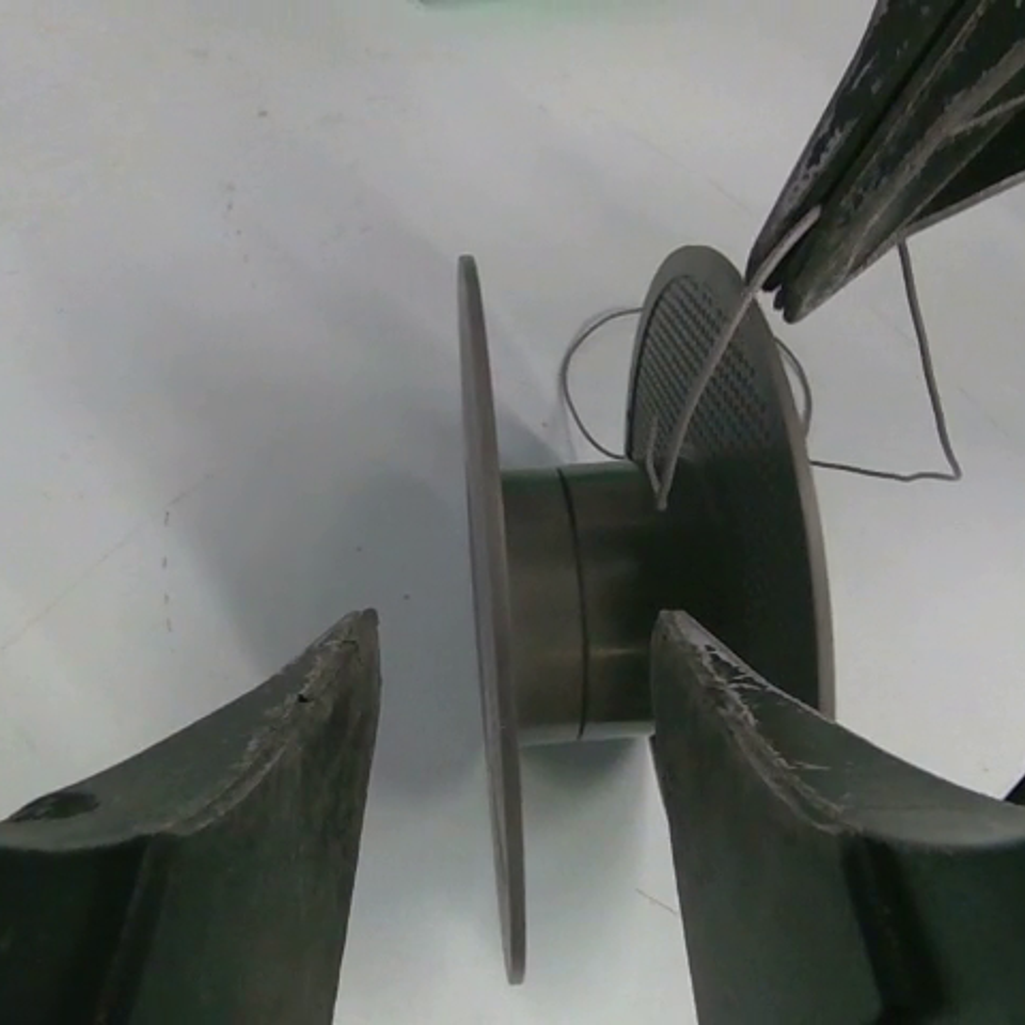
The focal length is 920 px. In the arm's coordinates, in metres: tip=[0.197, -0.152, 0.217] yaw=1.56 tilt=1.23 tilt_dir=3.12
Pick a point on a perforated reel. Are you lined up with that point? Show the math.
Perforated reel: at (588, 598)
Going straight down, the gripper lands at: (500, 760)
Gap right in the picture ≈ 0.023 m
Gap up in the picture ≈ 0.032 m
Picture right, in the arm's axes = (cos(yaw), sin(yaw)) = (cos(1.56), sin(1.56)) = (0.011, 1.000)
Picture up, in the arm's axes = (-sin(yaw), cos(yaw)) = (-1.000, 0.011)
Move = gap right × picture right + gap up × picture up = 0.023 × (0.011, 1.000) + 0.032 × (-1.000, 0.011) = (-0.032, 0.023) m
New position = tip + move = (0.197, -0.152) + (-0.032, 0.023) = (0.165, -0.129) m
Length of the move = √((-0.032)² + 0.023²) = 0.039 m
Lined up (within 0.02 m)? 0.039 ≥ 0.02, so no
